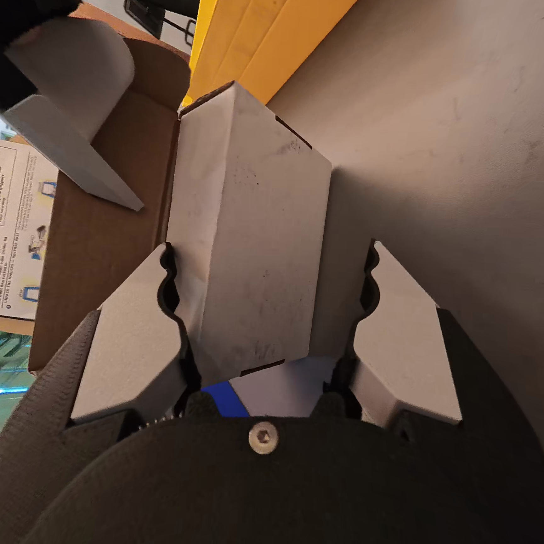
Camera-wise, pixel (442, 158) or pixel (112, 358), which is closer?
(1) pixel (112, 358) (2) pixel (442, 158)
1
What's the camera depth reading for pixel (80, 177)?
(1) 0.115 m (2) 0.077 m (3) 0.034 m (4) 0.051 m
1
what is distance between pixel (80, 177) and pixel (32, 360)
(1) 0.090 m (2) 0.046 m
1
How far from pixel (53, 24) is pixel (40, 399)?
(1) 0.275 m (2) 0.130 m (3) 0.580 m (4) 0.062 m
2
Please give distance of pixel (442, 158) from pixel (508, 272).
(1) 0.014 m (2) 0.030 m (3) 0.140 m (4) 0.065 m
4
